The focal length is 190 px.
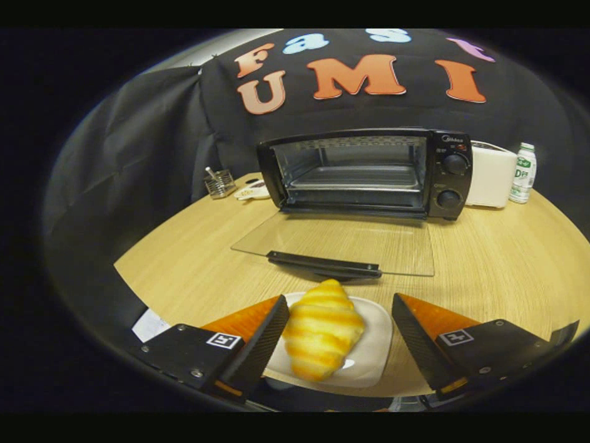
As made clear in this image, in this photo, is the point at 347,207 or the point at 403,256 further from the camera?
the point at 347,207

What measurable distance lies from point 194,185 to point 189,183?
0.04 m

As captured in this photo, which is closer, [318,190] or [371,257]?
[371,257]

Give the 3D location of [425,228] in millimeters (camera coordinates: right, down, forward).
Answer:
(230, 3, 272)

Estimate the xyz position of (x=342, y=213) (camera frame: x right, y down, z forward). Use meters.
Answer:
(0.090, -0.016, 0.352)

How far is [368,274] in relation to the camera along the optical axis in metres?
0.20

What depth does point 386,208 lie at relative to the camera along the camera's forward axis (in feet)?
1.01

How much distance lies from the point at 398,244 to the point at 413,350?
0.692ft

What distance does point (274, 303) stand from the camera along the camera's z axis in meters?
0.13

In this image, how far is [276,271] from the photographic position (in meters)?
0.28

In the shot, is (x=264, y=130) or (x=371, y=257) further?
(x=264, y=130)

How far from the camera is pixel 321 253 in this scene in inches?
11.16

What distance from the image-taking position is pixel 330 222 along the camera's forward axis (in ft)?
1.15

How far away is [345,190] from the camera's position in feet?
1.15

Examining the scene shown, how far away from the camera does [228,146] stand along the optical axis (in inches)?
38.69

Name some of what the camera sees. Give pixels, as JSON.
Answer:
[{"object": "white box-shaped appliance", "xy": [491, 177]}, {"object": "wooden table", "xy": [497, 258]}, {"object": "small wire holder", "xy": [220, 183]}]

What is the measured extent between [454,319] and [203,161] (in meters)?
1.16

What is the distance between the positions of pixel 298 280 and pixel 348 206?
0.571 feet
